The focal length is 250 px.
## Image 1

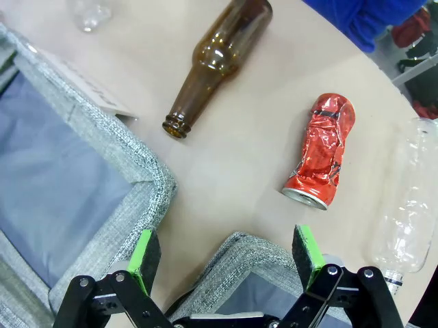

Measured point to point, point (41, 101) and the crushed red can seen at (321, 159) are 32 cm apart.
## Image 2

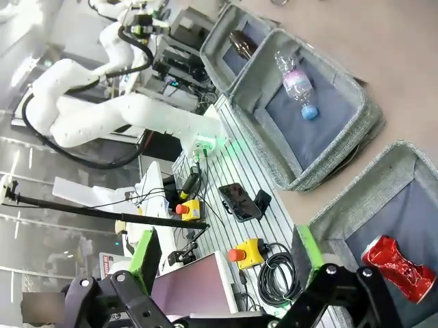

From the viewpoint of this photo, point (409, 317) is 25 cm away.
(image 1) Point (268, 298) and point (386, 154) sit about 25 cm from each other.
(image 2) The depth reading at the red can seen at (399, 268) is 26 cm.
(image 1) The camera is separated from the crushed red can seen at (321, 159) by 23 cm.
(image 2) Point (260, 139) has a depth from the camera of 52 cm.
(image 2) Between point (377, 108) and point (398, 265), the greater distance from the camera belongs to point (377, 108).
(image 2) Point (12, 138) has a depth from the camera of 257 cm.
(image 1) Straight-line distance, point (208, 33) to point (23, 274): 34 cm.
